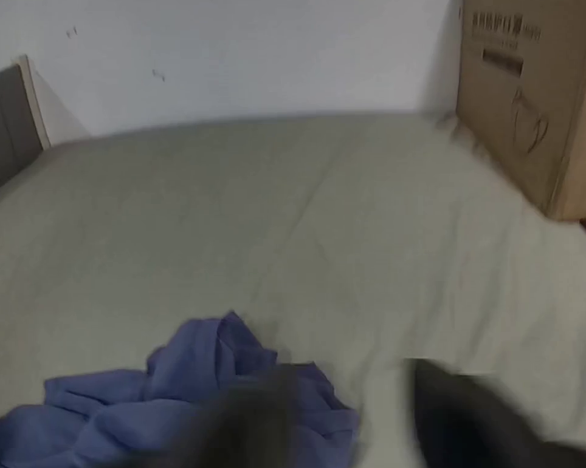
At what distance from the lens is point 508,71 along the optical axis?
1.779ft

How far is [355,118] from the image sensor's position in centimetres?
90.4

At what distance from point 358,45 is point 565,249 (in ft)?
2.543

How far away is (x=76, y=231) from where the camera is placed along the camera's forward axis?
0.568 metres

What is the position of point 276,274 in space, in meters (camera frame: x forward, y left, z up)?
(0.423, 0.020, -0.050)

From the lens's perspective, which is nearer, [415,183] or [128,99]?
[415,183]

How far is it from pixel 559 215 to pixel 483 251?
17.8 cm

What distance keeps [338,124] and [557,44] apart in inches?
22.58

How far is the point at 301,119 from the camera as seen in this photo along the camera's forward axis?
0.939 m

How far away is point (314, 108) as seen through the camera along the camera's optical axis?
999 mm

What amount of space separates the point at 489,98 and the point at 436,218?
40.7 centimetres

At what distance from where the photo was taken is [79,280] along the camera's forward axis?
0.453 meters

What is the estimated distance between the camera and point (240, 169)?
2.265ft

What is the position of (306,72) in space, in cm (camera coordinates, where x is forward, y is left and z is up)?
(93.8, -2.8, 47.0)

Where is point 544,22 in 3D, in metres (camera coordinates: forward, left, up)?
(0.378, -0.389, 0.343)

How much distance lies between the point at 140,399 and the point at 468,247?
42.2 centimetres

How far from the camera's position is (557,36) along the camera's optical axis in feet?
1.163

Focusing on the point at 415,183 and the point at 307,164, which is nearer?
the point at 415,183

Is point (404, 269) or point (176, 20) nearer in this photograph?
point (404, 269)

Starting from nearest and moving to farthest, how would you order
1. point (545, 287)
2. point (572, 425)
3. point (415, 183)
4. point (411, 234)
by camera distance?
1. point (572, 425)
2. point (545, 287)
3. point (411, 234)
4. point (415, 183)

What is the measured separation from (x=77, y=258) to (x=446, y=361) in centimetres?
54.2

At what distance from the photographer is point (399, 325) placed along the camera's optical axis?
334mm

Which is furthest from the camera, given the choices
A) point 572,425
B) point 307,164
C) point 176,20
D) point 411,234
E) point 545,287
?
point 176,20
